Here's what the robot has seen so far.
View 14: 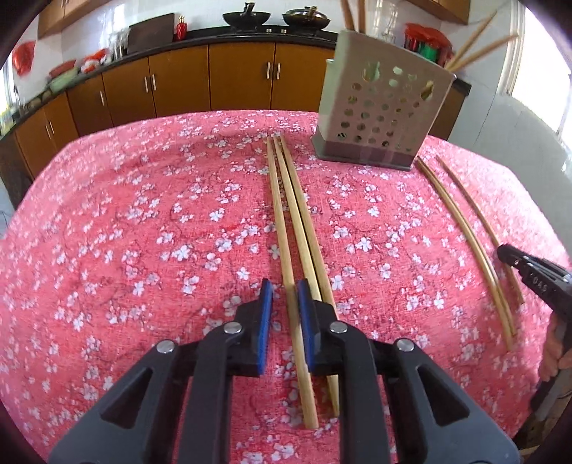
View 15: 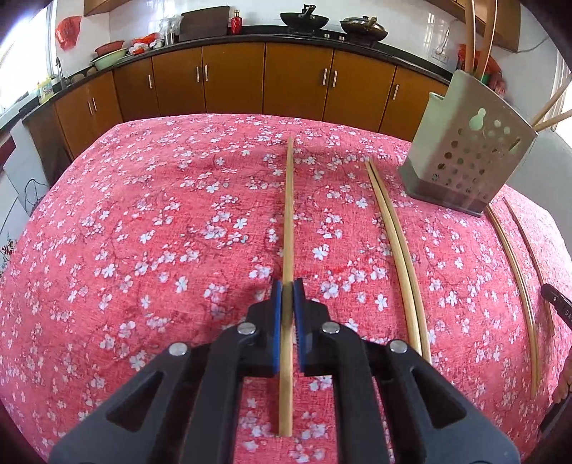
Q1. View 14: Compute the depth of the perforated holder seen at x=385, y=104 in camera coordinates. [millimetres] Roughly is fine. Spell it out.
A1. one hundred seventy-two millimetres

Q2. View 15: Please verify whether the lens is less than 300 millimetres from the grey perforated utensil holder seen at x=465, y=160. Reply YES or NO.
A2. YES

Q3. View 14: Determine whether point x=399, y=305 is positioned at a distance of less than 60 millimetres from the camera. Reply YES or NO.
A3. NO

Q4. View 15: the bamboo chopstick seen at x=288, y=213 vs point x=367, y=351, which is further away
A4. the bamboo chopstick seen at x=288, y=213

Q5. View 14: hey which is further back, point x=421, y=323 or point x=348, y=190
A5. point x=348, y=190

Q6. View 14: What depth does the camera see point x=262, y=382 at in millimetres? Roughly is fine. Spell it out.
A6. ninety-four millimetres

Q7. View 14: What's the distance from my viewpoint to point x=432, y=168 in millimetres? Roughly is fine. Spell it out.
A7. two hundred fifty-nine millimetres

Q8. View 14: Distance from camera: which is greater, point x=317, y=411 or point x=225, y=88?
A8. point x=225, y=88

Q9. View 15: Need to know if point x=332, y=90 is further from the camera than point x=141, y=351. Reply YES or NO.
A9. YES

